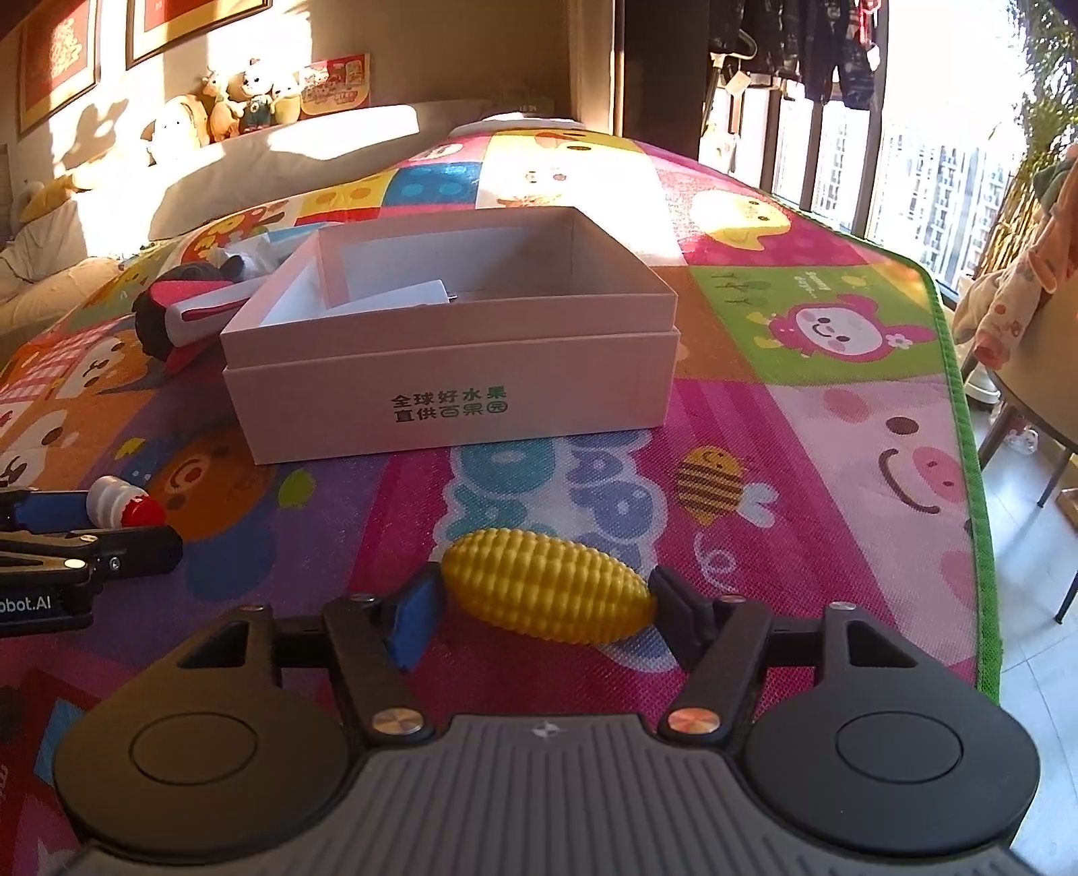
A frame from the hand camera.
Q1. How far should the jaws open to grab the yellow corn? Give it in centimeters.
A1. 2.6 cm

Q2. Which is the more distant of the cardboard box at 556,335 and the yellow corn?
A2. That's the cardboard box.

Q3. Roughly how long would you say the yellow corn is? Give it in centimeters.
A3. Roughly 5.7 cm at its longest.

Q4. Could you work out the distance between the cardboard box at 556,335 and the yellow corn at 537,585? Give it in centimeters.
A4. That's roughly 11.2 cm.

